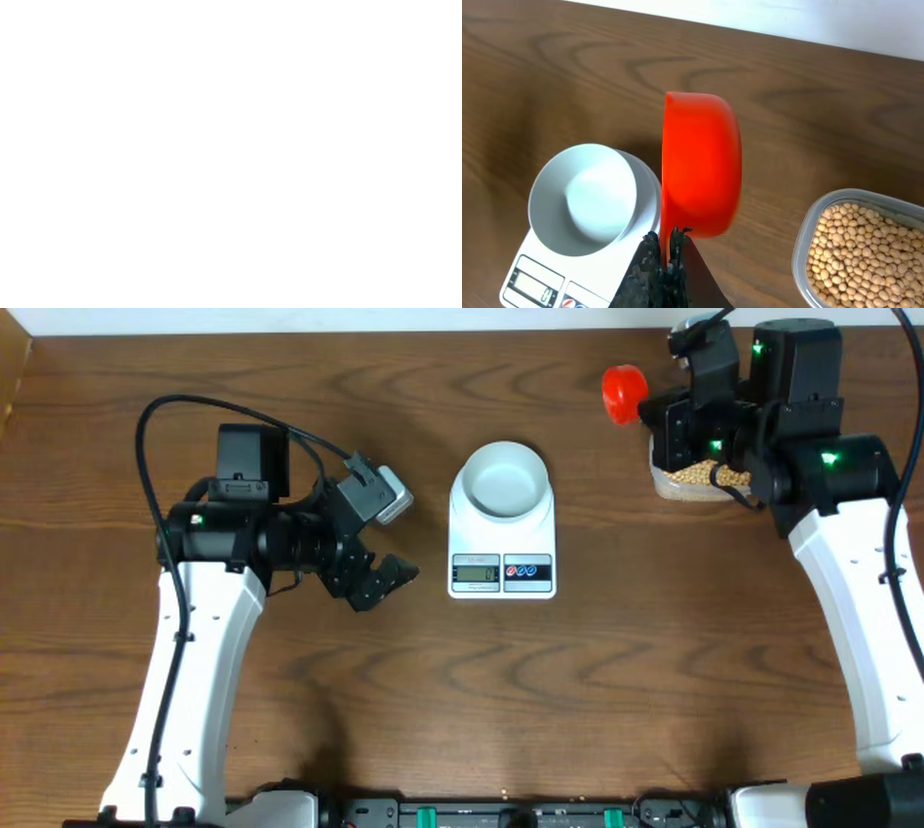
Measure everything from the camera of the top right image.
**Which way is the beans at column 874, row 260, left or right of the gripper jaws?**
right

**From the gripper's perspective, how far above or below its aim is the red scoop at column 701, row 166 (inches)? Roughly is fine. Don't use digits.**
one inch up

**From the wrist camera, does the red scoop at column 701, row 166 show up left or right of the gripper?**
right

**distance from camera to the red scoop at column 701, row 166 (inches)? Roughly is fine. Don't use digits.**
four inches

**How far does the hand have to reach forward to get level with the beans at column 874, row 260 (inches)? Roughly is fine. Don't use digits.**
six inches

